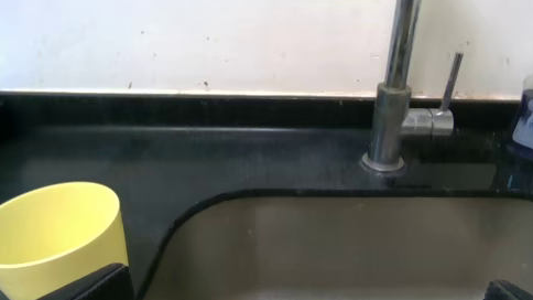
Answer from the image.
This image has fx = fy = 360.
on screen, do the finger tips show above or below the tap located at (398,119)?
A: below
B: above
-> A
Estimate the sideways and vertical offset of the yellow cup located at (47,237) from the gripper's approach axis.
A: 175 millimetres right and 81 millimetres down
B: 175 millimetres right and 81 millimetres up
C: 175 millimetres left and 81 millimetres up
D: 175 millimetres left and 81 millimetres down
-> D
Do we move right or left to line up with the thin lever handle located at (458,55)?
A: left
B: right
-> B
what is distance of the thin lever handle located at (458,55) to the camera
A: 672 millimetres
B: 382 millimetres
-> B
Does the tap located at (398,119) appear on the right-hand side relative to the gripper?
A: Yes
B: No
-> A
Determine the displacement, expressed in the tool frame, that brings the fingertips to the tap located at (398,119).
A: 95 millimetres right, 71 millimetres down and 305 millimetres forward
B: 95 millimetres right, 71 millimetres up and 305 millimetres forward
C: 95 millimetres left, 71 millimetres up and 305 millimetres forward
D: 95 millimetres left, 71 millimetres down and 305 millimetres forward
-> A
